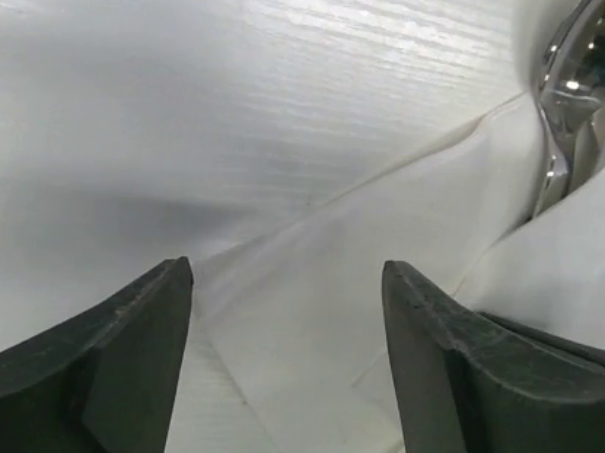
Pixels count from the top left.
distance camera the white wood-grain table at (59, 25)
14.9 cm.
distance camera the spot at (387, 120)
19.2 cm.
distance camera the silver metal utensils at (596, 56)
20.4 cm.
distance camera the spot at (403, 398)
12.6 cm.
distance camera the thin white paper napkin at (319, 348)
21.3 cm.
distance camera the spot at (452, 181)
20.9 cm.
